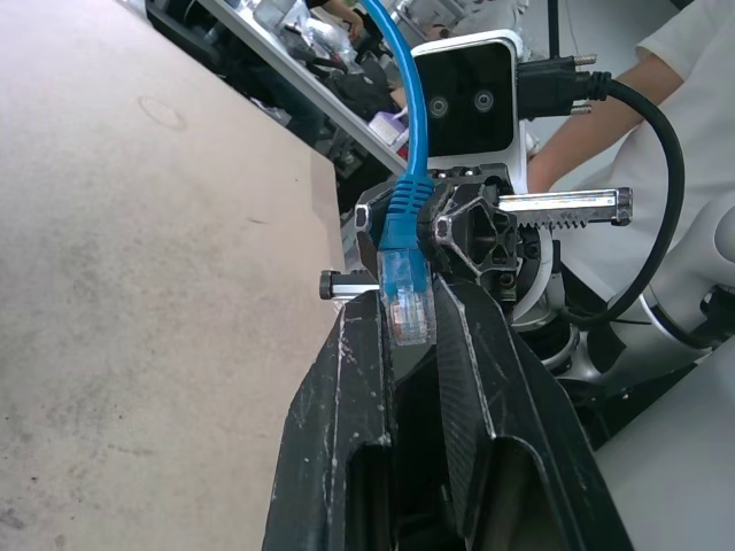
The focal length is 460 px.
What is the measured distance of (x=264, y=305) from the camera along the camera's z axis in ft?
1.08

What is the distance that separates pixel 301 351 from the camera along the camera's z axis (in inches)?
12.72

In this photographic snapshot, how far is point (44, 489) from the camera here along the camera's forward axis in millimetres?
167

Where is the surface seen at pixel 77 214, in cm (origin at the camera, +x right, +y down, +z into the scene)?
(-17.3, -3.7, 26.7)

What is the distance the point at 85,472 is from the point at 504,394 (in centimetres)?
18.7

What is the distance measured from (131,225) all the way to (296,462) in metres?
0.28

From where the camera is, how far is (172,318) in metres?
0.26

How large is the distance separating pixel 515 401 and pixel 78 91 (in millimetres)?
411

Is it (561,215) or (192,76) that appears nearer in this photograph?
(561,215)

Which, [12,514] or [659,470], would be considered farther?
[659,470]

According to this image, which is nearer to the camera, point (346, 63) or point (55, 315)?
point (55, 315)

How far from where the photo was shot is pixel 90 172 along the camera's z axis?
0.30 meters

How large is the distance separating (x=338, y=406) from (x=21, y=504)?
6.56 inches

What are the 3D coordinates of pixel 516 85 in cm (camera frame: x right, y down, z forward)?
(5.1, -6.5, 15.4)

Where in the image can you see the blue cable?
[408,288]

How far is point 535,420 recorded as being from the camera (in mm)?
61

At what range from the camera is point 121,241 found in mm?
277

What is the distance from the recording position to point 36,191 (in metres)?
0.26
